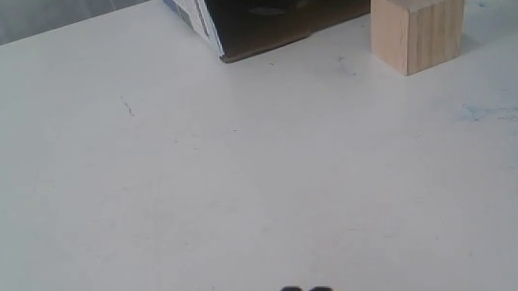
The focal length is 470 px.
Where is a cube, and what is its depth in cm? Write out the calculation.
Location: (417, 28)
Opposite edges: (371, 31), (461, 31)
Size in pixels = 461 − 371 = 90 px
Physical size ≈ 8.5 cm
Distance = focal length × physical size / size in pixels = 470 × 8.5 / 90 = 44.4 cm
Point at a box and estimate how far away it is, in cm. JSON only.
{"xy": [200, 11], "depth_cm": 47.3}
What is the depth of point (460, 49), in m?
0.457
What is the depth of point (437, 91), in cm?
42.3
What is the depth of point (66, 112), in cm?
46.5
